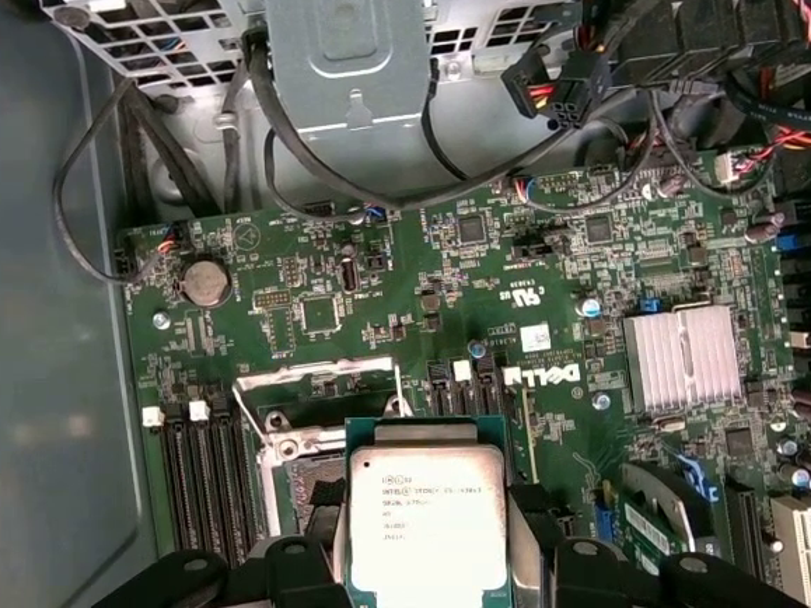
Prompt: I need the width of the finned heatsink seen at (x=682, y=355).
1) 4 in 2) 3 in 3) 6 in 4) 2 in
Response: 4) 2 in

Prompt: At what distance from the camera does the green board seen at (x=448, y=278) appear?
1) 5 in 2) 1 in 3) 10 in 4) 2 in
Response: 3) 10 in

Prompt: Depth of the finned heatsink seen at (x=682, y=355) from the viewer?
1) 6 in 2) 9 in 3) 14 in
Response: 2) 9 in

